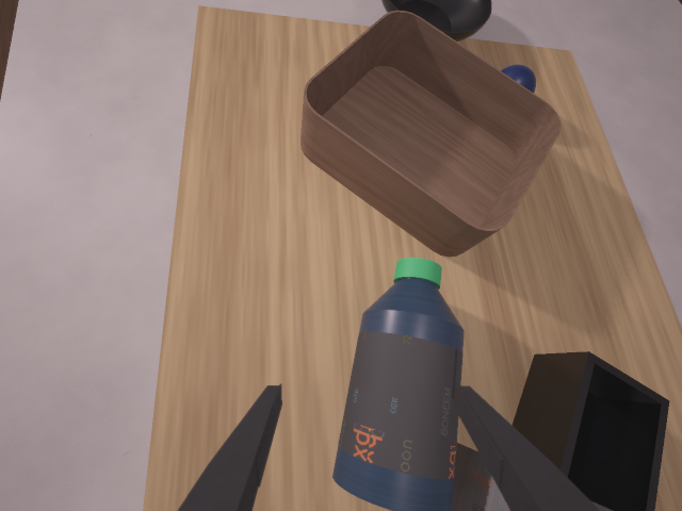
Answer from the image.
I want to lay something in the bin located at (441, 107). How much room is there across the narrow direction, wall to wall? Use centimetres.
14
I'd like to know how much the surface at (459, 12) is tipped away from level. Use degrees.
33
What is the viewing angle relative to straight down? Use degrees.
21
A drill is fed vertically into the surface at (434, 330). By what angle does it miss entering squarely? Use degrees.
3
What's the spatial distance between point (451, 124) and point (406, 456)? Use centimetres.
28
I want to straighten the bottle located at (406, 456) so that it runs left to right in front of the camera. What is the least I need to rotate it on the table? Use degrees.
78
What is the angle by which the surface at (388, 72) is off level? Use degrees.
1
